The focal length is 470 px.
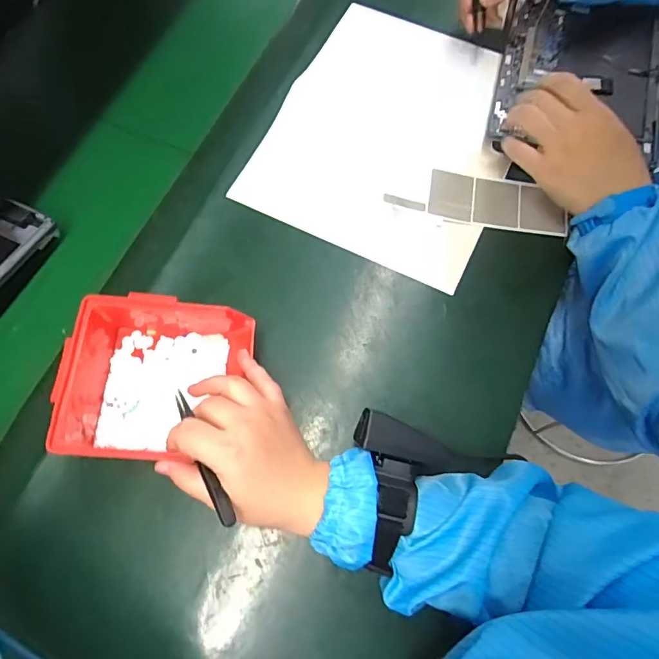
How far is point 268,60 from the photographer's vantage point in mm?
519

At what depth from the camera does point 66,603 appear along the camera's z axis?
36.3cm

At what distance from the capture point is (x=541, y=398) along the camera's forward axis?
643 mm

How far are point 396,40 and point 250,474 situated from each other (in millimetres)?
494

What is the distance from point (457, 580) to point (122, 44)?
767 mm

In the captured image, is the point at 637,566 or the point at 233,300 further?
the point at 233,300

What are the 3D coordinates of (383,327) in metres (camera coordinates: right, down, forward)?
(0.049, -0.002, 0.436)

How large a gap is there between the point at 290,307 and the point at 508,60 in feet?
1.160

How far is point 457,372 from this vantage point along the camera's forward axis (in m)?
0.416

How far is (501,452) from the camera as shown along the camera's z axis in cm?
39.9

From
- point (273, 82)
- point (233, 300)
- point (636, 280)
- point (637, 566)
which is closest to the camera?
point (637, 566)

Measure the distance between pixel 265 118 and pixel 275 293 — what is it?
0.192 meters

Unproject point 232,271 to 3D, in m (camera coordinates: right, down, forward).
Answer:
(-0.094, -0.056, 0.461)

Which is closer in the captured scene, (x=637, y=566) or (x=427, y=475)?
(x=637, y=566)

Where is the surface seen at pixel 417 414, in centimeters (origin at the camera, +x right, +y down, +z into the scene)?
(7.6, 7.4, 41.3)

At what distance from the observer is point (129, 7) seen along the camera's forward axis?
64.7cm

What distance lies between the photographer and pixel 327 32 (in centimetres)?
53.3

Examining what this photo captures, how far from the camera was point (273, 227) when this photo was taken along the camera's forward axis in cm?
47.1

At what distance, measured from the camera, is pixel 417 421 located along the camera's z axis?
0.411 m

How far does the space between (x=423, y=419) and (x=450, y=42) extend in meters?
0.421

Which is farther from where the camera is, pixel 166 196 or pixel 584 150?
pixel 166 196

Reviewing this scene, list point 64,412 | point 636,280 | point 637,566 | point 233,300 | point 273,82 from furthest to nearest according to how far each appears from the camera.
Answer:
point 273,82, point 233,300, point 636,280, point 64,412, point 637,566

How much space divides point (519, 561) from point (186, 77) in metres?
0.547
